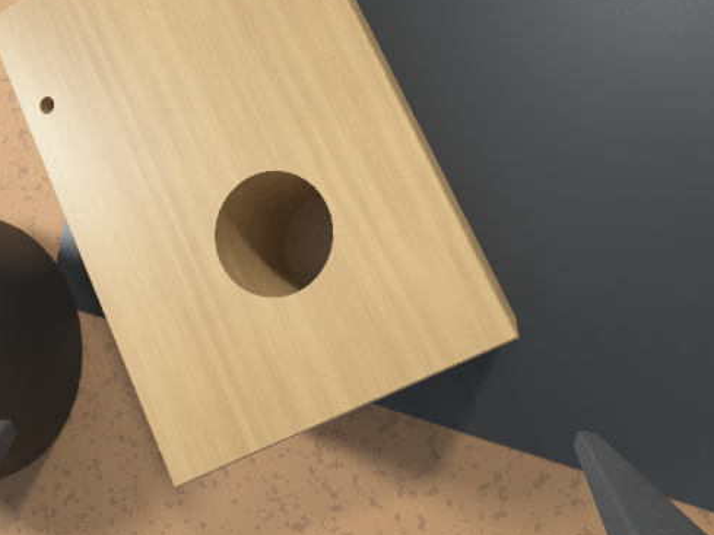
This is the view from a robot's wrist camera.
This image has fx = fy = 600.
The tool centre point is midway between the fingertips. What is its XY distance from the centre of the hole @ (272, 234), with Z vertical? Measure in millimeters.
43
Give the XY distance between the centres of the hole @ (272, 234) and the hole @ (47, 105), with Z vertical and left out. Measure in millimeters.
75
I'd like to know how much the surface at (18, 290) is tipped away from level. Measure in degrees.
90
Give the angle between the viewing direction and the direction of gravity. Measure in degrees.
14
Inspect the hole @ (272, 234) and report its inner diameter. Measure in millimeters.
31
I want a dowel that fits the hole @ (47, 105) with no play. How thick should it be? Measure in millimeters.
5
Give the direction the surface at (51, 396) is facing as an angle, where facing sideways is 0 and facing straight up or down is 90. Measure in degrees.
0
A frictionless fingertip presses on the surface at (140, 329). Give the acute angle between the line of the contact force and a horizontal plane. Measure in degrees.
90
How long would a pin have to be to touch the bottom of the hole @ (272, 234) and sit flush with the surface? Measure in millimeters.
48
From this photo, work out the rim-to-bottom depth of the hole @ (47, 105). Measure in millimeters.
4
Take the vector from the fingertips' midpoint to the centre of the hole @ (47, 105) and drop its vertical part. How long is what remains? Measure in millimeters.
112
